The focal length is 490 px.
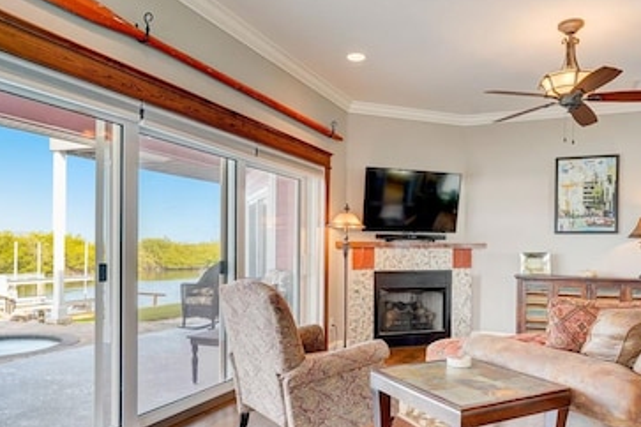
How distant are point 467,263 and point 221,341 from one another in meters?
3.33

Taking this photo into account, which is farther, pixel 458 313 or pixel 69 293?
pixel 458 313

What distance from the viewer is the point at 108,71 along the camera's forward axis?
9.36 ft

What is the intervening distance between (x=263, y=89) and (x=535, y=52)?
2.33m

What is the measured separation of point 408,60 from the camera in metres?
4.52

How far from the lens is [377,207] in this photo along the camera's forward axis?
567 centimetres

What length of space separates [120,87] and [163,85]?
313mm

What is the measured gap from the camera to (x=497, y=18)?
362 centimetres

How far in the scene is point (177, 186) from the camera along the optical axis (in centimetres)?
359

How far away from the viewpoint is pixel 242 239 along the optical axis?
402cm

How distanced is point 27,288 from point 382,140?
4.14 metres

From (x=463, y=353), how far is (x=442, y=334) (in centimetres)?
361

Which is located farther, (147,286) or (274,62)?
(274,62)

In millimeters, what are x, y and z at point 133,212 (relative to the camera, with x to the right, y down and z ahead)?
(-1096, 7, 3049)

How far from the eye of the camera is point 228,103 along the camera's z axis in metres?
3.80

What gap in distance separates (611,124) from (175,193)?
483 centimetres

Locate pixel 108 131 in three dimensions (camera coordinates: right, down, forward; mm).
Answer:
(-1210, -462, 3023)

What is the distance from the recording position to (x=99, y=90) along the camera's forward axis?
2.83 metres

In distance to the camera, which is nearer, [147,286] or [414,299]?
[147,286]

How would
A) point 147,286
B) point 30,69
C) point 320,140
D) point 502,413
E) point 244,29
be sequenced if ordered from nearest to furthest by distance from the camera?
point 502,413, point 30,69, point 147,286, point 244,29, point 320,140

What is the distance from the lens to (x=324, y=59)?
4.55 m

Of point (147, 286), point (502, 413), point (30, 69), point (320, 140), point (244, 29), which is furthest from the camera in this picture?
point (320, 140)

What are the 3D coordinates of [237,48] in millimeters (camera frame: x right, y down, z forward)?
(-613, -1248, 3959)
